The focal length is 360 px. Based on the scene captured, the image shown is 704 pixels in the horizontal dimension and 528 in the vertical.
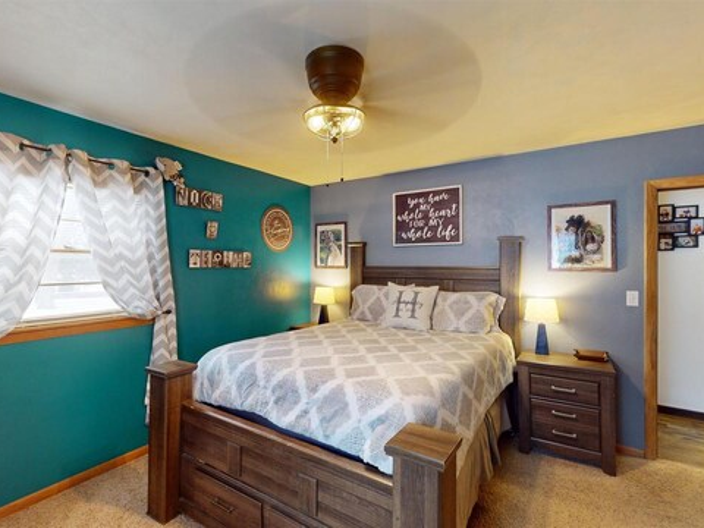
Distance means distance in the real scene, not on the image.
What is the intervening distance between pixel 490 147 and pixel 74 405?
11.9 feet

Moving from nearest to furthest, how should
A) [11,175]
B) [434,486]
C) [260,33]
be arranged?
[434,486] → [260,33] → [11,175]

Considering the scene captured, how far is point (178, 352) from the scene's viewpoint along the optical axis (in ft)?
9.64

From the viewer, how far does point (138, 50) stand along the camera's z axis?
1624mm

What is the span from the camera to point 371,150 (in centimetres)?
306

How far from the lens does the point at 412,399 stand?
5.04ft

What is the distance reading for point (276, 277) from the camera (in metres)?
3.98

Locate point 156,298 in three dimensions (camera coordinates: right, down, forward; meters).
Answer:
(-1.52, 0.27, 2.72)

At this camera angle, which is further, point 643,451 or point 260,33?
point 643,451

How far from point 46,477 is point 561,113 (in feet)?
13.1

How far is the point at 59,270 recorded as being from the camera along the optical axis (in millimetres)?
2352

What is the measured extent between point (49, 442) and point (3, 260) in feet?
3.82

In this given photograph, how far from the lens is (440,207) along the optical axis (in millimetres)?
3596

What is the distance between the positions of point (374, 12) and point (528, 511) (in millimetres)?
2654

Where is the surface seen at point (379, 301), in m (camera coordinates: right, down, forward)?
(0.25, 0.36, 3.47)

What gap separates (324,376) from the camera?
1771 millimetres

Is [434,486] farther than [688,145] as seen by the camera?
No

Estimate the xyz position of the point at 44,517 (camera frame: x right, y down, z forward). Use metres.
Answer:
(-1.77, 1.45, 2.00)

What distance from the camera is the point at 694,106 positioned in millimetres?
2275

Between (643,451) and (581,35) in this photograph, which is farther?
(643,451)

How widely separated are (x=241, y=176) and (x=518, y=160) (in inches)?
102

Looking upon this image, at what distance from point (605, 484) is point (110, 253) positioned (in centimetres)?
363

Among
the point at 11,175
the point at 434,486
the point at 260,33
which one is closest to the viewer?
the point at 434,486
